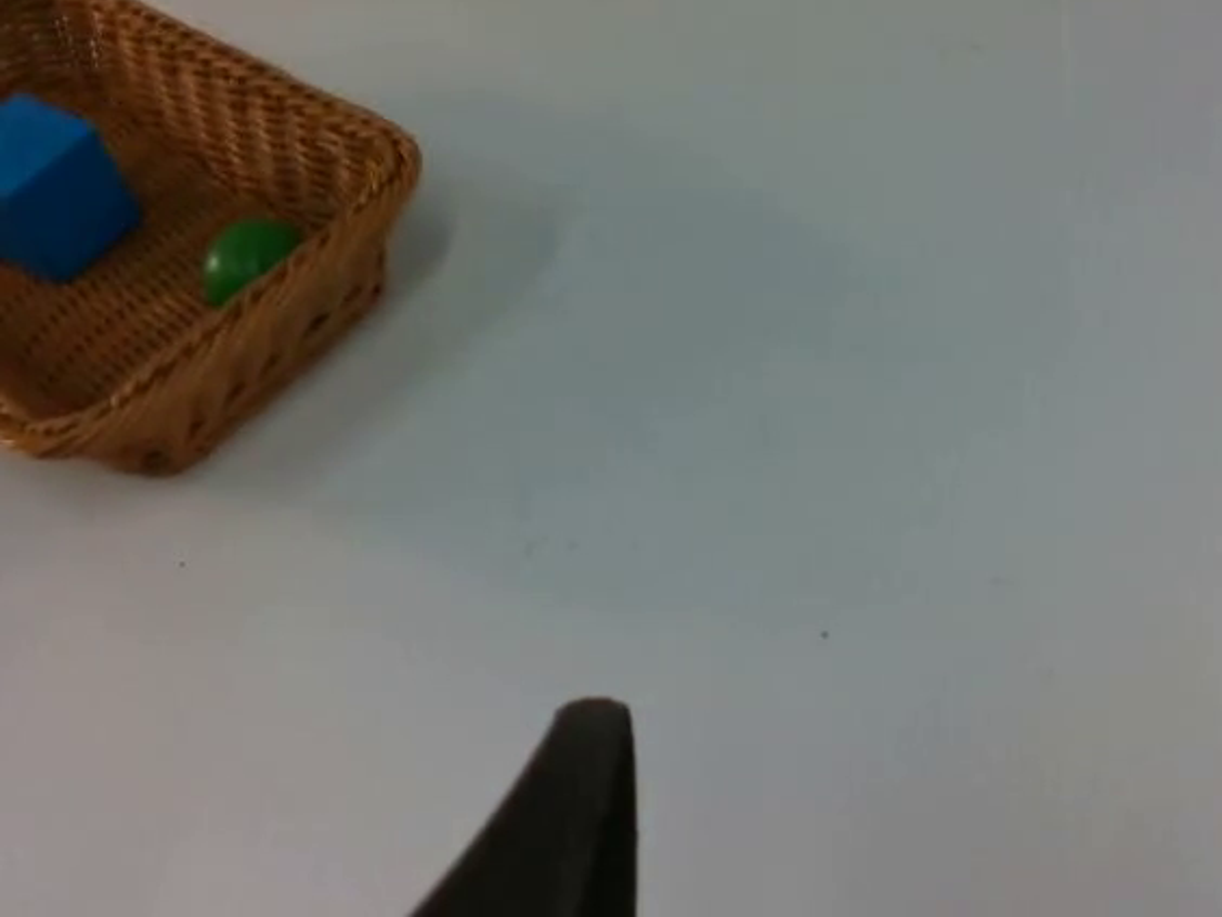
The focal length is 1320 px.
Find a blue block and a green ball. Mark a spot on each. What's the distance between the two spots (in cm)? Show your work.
Blue block: pixel (70, 207), depth: about 55.4 cm
Green ball: pixel (248, 250), depth: about 51.9 cm
Gap across the image: about 8.8 cm
Depth gap = 55.4 - 51.9 = 3.5 cm
Distance = sqrt(gap across the image^2 + depth gap^2) = sqrt(8.8^2 + 3.5^2) = 9.5 cm
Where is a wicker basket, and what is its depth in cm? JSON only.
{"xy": [79, 37], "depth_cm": 63.5}
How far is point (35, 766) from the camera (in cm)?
43.9
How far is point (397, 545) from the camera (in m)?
0.485
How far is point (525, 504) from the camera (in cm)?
49.3
